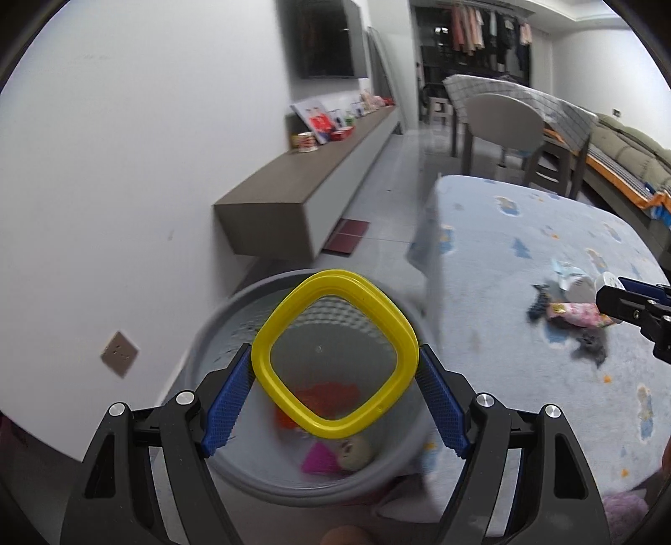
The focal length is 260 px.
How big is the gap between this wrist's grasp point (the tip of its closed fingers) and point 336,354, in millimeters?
275

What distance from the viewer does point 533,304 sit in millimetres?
248

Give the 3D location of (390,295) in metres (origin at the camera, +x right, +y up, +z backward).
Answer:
(0.059, -0.016, -0.275)

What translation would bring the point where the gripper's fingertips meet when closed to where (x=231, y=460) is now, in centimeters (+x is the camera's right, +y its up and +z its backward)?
(-9.5, -12.9, -4.7)

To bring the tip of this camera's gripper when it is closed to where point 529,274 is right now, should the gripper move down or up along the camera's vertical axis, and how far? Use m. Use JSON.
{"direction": "up", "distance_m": 0.044}

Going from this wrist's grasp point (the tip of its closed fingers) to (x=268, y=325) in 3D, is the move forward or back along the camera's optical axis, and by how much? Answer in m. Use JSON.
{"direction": "back", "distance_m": 0.030}

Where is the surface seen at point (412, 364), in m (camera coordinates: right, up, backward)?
(0.030, -0.033, -0.094)

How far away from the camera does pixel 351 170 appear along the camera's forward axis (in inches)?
39.37

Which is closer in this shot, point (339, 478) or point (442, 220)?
point (339, 478)

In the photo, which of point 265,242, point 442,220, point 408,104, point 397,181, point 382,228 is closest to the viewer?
point 442,220

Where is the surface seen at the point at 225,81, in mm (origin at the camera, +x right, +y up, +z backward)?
(-369, 667, -608)

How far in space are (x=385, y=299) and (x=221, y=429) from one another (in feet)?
0.255

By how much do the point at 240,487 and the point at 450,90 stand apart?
1484 millimetres

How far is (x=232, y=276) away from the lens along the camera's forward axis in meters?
0.859

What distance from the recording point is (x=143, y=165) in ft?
1.479

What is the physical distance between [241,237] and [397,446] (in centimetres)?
75.6

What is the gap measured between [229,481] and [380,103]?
2.850m

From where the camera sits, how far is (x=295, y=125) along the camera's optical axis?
108.1 centimetres

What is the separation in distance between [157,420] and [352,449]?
34.7 cm

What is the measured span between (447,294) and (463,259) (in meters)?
0.078

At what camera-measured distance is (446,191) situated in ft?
1.609

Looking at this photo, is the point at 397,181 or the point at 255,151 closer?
the point at 255,151

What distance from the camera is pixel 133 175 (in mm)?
433

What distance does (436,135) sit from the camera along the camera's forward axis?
2701 millimetres

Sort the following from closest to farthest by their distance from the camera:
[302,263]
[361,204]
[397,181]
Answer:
[302,263] < [361,204] < [397,181]

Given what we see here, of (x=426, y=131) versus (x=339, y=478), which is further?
(x=426, y=131)

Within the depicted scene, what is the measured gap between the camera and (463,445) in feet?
0.186
